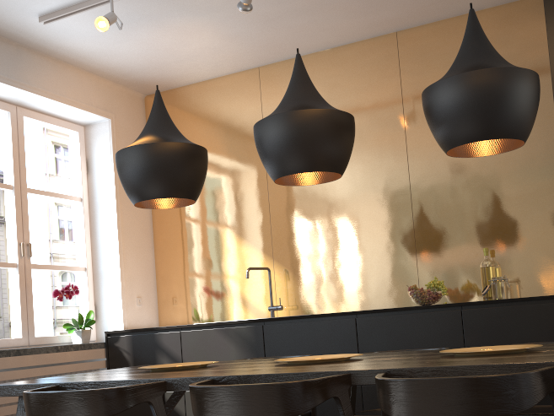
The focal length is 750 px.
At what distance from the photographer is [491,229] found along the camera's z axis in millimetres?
4841

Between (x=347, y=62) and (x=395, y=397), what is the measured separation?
12.5 ft

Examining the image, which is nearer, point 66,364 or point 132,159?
point 132,159

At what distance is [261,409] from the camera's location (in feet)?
6.84

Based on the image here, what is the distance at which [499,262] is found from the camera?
15.7 feet

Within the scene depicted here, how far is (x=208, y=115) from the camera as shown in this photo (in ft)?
19.3

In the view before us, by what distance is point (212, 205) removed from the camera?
228 inches

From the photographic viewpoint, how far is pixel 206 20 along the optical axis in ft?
15.9

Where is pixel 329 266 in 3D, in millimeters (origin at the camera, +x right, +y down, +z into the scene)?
(372, 416, 5307)

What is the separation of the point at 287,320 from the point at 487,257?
1.32 m

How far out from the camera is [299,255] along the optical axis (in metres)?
5.42

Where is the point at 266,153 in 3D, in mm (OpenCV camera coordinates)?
(-44, -210, 2959)

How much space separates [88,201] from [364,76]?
2267 millimetres

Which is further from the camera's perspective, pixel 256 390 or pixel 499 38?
pixel 499 38

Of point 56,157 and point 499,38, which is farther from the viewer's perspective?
point 56,157

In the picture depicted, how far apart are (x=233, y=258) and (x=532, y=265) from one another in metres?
2.15

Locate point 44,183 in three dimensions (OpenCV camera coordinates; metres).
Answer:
(-6.95, -0.72, 22.26)

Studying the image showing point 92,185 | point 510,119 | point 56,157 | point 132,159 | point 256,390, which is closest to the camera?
point 256,390

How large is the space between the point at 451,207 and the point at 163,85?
8.12 ft

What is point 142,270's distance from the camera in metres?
5.82

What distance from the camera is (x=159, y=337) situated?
5.04 meters

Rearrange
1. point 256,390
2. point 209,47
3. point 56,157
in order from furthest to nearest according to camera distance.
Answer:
point 56,157
point 209,47
point 256,390

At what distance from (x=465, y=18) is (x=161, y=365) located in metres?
3.16
